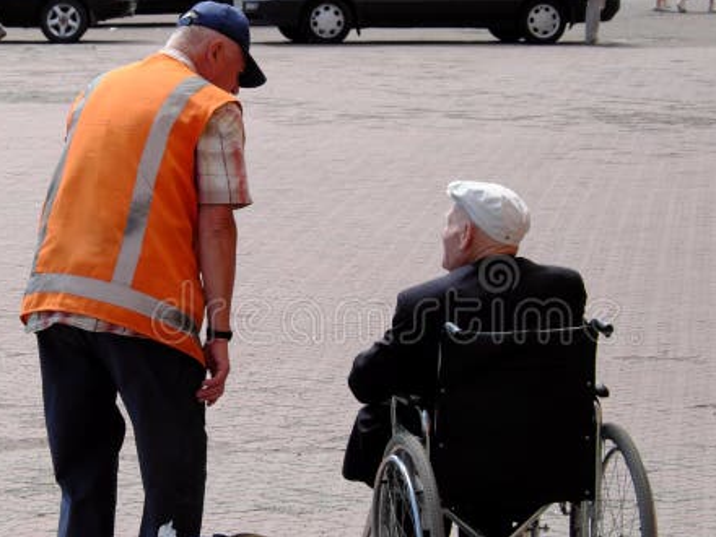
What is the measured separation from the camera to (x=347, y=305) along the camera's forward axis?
33.9 ft

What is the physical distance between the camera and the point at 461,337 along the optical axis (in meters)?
5.11

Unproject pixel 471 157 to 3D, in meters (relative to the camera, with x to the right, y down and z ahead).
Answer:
(0.85, -0.84, 16.02)

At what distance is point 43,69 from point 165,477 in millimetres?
18169

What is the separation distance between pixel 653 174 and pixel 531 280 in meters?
10.2

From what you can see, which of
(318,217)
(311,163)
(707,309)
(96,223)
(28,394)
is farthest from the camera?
(311,163)

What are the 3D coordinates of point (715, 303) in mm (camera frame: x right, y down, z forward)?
(1775, 174, 10554)

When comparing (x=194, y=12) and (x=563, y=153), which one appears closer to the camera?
(x=194, y=12)

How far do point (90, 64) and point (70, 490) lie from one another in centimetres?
1848

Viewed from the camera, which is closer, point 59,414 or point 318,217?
point 59,414

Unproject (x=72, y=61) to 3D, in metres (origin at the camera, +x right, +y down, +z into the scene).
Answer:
(-3.20, -2.32, 23.94)

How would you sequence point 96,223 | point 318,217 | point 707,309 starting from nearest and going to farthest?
point 96,223 → point 707,309 → point 318,217

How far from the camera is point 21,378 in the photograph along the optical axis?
8.95m

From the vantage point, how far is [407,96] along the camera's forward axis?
67.2ft

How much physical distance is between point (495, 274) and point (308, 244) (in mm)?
6947

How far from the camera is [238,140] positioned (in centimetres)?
515

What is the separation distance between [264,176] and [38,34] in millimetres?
13804

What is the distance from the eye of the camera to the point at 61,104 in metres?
19.5

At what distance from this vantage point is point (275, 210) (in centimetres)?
1349

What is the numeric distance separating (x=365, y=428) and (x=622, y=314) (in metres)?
4.84

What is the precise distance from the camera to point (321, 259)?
38.2 ft

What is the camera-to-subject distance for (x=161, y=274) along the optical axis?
5100mm

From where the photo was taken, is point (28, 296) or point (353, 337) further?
point (353, 337)
